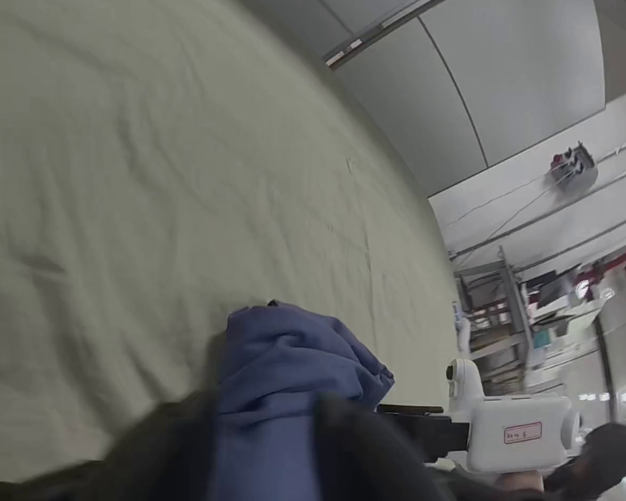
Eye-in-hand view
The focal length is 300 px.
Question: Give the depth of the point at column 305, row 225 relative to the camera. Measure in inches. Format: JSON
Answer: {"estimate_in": 13.2}

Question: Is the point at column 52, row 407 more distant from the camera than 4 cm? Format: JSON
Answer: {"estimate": true}

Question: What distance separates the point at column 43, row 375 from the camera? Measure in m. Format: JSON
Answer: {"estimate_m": 0.093}

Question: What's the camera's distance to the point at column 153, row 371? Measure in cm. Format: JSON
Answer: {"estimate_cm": 14.3}

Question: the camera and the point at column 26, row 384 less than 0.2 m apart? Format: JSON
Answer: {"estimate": true}

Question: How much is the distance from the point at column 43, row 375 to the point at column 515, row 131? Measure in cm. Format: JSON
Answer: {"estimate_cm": 224.0}

